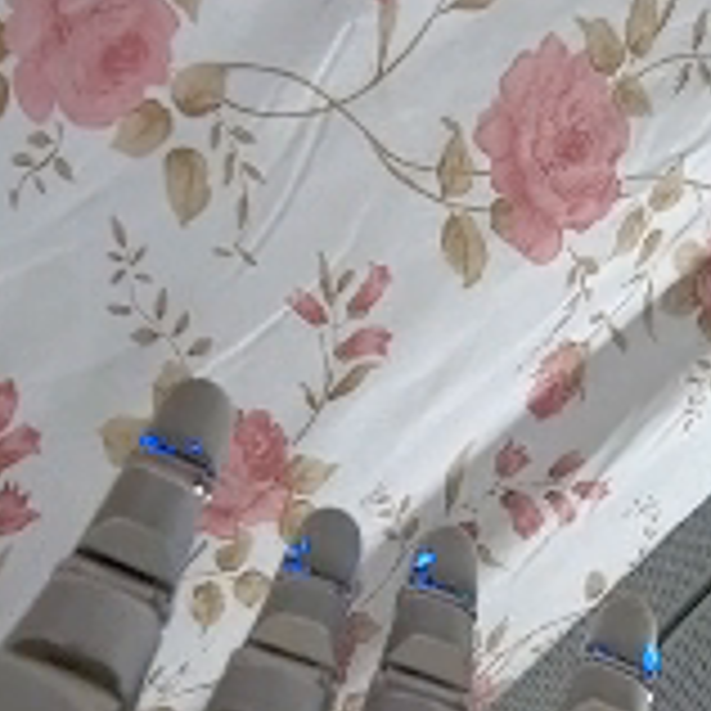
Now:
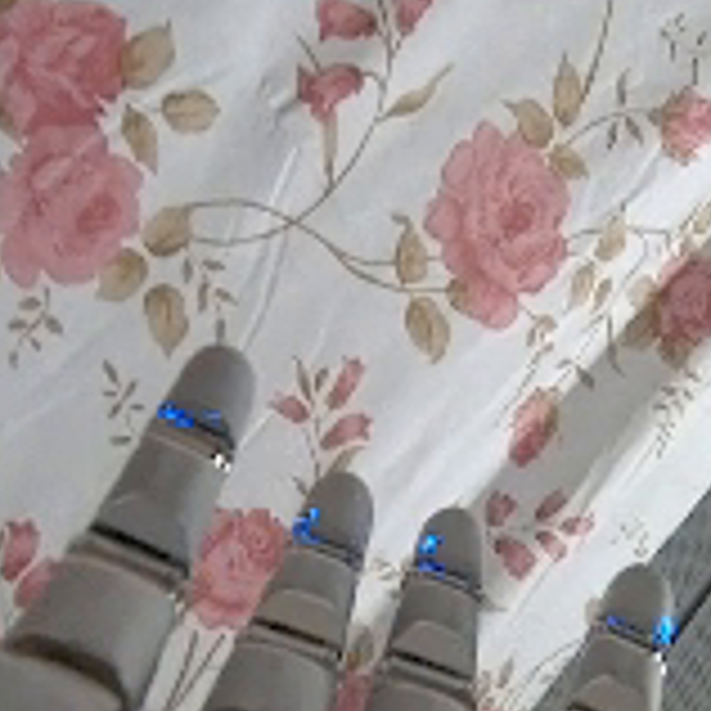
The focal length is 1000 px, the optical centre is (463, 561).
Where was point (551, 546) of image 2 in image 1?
[560, 508]
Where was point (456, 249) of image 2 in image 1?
[505, 168]
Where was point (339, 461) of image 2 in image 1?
[351, 379]
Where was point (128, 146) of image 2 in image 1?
out of view
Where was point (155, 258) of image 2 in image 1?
[182, 116]
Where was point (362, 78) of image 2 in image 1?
out of view
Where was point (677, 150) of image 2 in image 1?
out of view
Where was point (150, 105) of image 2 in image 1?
out of view
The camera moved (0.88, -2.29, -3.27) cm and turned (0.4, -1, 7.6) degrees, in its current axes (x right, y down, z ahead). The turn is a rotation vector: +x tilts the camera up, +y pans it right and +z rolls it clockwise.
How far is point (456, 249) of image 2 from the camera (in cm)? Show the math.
In image 1: (505, 168)
Lens distortion: small, but non-square pixels can throw off triangulation
Depth ≈ 49.0 cm
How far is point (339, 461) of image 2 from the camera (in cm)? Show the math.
In image 1: (351, 379)
Lens distortion: small, but non-square pixels can throw off triangulation
Depth ≈ 48.4 cm
